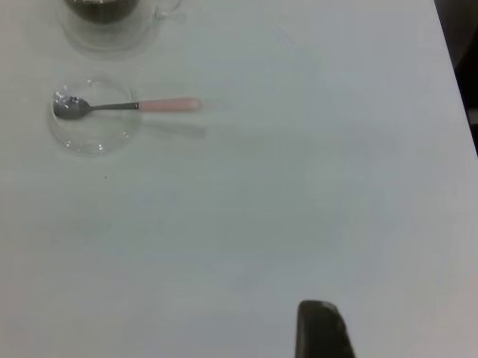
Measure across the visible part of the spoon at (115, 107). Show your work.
Actual span ≈ 13.9 cm
Opposite edges: (53, 107), (199, 107)
Span in pixels = 199 - 53 = 146 px
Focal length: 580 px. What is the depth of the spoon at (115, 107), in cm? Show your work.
Depth = focal length · actual span / span in pixels = 580 · 13.9 / 146 = 55.2 cm
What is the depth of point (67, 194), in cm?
51.7
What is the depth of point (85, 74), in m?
0.579
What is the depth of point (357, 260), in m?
0.486
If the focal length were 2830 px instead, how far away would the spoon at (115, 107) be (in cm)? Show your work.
Depth = focal length · actual span / span in pixels = 2830 · 13.9 / 146 = 269.4 cm
